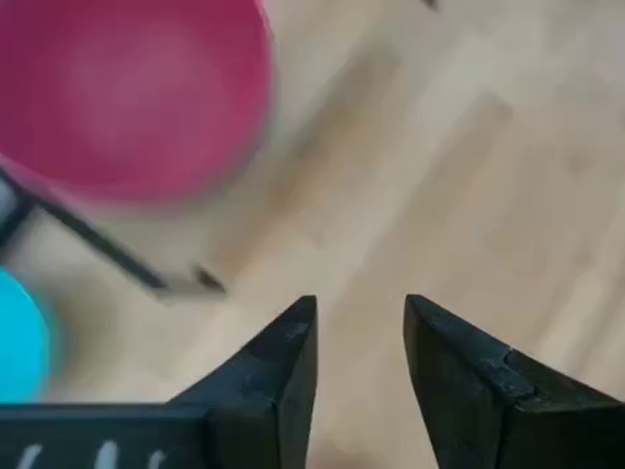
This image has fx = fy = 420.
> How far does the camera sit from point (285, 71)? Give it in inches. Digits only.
18.4
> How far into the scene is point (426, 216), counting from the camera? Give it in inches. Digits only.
17.6
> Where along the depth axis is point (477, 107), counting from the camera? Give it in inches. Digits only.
18.3
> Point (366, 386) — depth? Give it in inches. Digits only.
16.5
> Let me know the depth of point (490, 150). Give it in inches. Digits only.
18.1
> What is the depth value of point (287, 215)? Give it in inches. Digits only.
17.4
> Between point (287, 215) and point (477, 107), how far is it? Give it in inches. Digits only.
9.7
